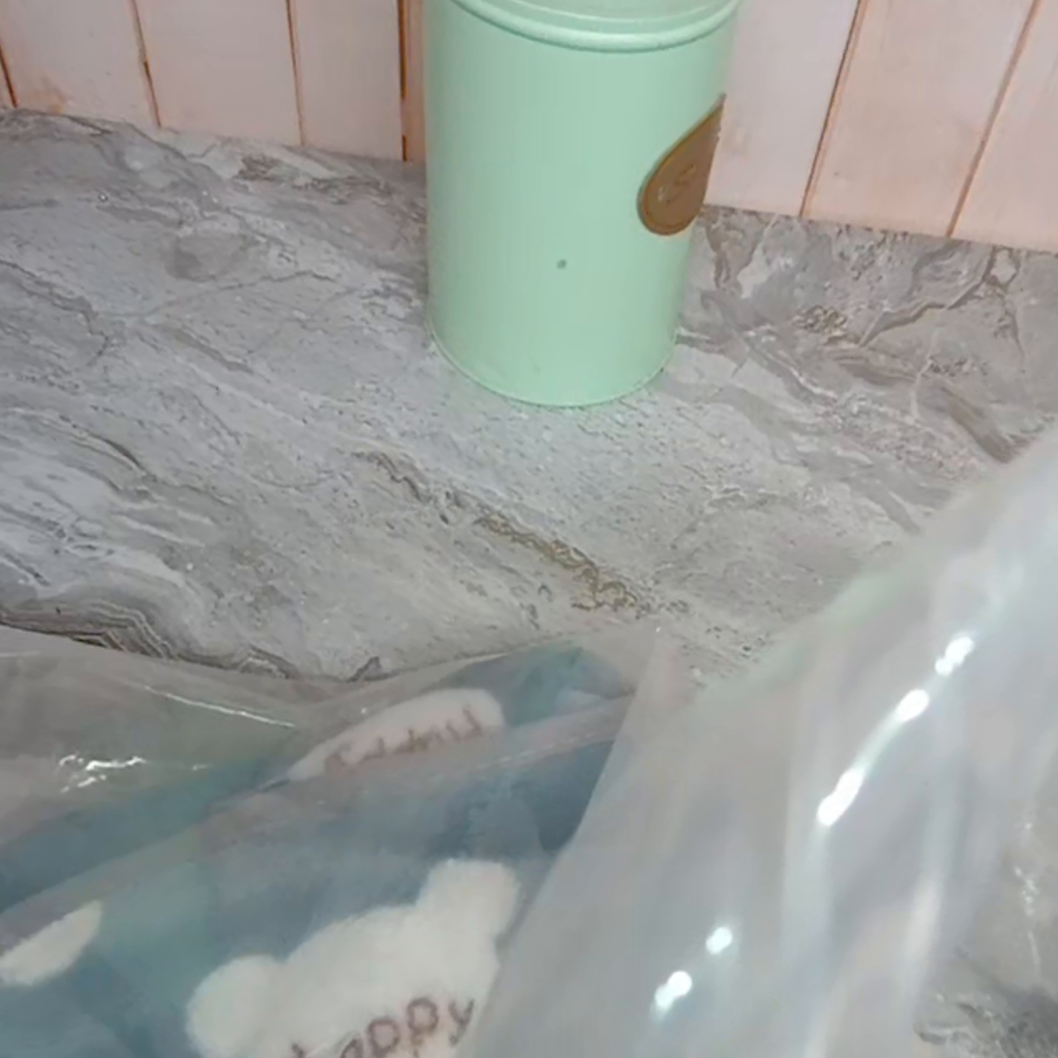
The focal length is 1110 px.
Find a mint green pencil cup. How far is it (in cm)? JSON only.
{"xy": [574, 53], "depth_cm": 32.5}
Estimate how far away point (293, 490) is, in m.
0.389
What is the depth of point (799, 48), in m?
0.480
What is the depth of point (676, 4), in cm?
32.0
